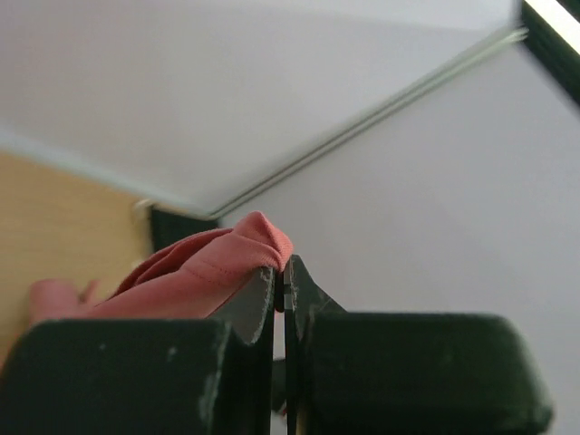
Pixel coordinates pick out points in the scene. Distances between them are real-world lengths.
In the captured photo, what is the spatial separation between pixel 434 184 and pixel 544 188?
0.711ft

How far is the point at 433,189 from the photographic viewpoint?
83.7 cm

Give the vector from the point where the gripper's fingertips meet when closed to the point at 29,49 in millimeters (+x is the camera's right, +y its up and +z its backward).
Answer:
(-372, 262, -356)

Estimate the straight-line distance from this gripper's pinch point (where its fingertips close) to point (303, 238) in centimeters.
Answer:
81.5

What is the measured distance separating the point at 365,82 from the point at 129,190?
0.621m

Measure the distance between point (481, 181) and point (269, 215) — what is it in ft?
1.796

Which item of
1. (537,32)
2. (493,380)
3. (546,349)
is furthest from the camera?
(537,32)

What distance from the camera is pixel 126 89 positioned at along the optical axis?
2.026ft

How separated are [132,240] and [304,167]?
1.604 ft

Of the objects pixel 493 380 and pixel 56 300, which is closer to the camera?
pixel 493 380

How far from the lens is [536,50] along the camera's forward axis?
82.8 cm

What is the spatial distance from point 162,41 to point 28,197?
1.204 feet

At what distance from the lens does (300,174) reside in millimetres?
1011

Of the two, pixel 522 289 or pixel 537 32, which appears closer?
pixel 522 289

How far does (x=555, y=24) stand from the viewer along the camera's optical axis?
0.822 metres

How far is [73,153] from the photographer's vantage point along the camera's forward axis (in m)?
0.696

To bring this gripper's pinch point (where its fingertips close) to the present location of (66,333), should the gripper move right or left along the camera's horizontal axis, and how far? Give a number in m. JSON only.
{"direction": "left", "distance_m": 0.018}

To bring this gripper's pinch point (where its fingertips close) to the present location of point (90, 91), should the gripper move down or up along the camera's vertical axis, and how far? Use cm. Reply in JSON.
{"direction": "up", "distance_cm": 23.4}

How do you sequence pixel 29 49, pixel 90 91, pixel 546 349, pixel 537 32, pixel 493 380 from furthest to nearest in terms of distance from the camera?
pixel 537 32 > pixel 546 349 > pixel 90 91 > pixel 29 49 > pixel 493 380

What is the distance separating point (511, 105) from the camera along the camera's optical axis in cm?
80.4

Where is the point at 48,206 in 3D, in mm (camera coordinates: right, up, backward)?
(-451, 25, -656)

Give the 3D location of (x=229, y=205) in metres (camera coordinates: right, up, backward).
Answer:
(-0.185, 0.043, -1.079)

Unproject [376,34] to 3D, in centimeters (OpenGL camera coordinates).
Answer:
(17.5, 37.7, -72.1)

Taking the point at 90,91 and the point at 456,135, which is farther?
the point at 456,135

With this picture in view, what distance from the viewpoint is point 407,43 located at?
2.541ft

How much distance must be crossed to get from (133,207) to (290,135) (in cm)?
42.3

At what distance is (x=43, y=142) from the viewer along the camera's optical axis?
649 millimetres
